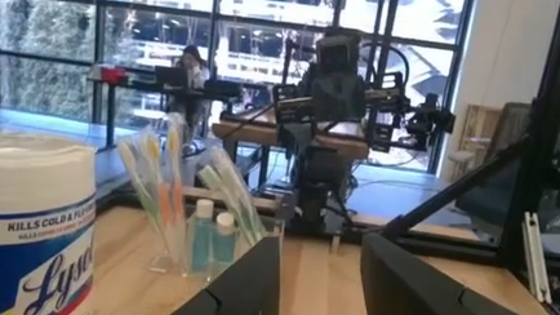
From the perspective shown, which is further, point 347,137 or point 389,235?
point 347,137

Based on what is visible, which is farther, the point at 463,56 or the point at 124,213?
the point at 463,56

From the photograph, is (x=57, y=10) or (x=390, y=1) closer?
(x=390, y=1)

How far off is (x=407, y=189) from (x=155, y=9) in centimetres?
325.3

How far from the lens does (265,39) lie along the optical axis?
444.4 cm

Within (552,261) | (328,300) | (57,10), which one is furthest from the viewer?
(57,10)

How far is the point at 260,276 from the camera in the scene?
7.9 centimetres

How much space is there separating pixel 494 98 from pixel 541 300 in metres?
3.747

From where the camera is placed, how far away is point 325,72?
60.7 cm

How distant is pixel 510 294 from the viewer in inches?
24.62

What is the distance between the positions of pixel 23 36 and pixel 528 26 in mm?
5293

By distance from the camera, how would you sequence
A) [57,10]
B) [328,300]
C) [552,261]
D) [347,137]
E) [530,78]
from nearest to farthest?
[328,300], [552,261], [347,137], [530,78], [57,10]

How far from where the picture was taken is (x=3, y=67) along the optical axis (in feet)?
16.223

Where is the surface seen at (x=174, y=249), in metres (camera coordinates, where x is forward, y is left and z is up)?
(0.564, 0.142, -0.125)

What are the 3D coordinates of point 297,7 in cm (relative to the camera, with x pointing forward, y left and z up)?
(434.3, -18.0, 153.9)

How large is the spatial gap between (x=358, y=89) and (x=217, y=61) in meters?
4.177

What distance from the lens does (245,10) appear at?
4.443 metres

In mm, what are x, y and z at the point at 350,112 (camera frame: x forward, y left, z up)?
(555, -93, 59)

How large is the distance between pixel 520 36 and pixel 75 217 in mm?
4394

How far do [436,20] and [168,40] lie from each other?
9.193 feet

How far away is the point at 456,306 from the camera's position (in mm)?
66

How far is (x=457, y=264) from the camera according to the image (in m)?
0.718

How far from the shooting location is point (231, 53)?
4530mm
